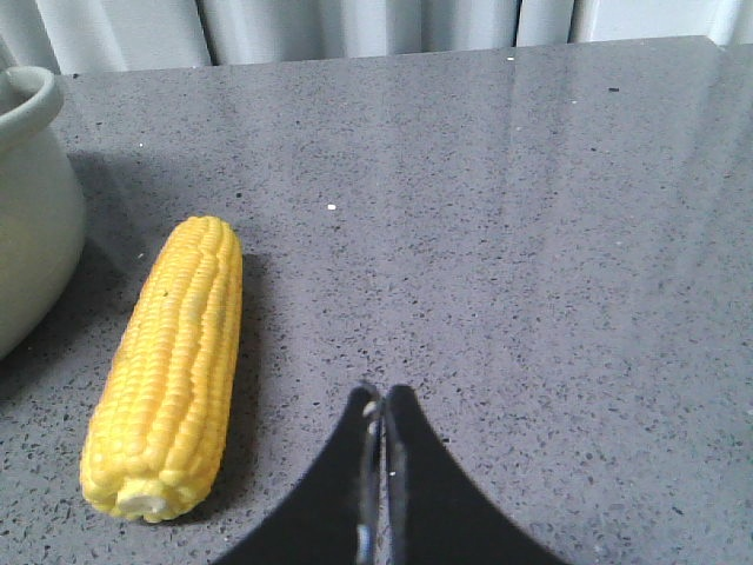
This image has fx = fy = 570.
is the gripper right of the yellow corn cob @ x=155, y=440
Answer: yes
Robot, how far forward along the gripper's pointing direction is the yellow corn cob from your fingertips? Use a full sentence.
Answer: In the gripper's forward direction, the gap from the tips to the yellow corn cob measures 69 millimetres.
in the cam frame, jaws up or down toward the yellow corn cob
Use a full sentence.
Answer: Judging by the wrist camera, the tool tip reaches alignment with the yellow corn cob by moving down.
